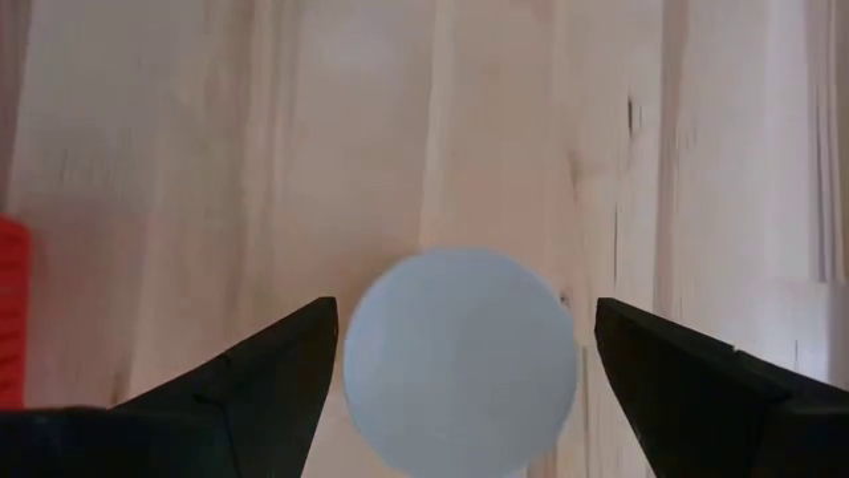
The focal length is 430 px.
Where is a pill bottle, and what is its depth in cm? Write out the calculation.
Position in the image: (460, 357)
Edges: (342, 363), (577, 363)
Size in pixels = 577 - 342 = 235 px
Physical size ≈ 4.4 cm
Depth = focal length × physical size / size in pixels = 430 × 4.4 / 235 = 8.1 cm
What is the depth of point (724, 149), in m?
0.164
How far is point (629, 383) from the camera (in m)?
0.091
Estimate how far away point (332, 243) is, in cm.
14.8
